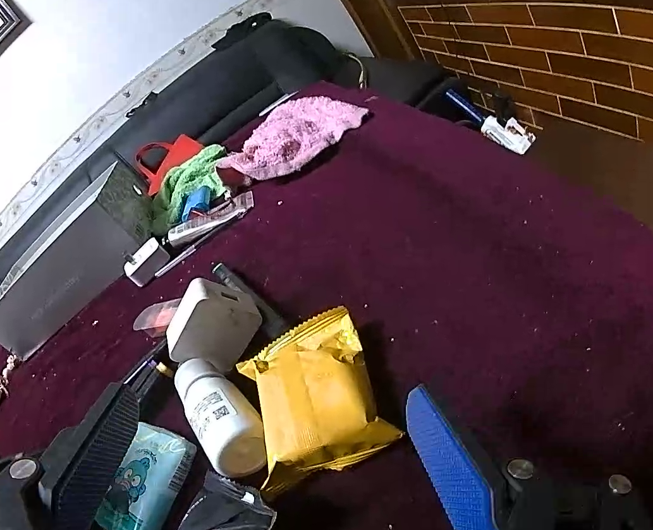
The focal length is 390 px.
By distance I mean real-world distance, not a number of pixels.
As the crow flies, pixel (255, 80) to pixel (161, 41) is forty-six centimetres.
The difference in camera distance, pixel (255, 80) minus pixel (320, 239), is one hundred four centimetres.
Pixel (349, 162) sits thirty-five centimetres from the camera.
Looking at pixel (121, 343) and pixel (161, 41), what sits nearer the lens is pixel (121, 343).
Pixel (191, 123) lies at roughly one hundred thirty-two centimetres from the camera.
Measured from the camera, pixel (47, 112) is one hundred twenty-four centimetres away.
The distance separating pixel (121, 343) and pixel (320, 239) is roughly twenty-two centimetres.
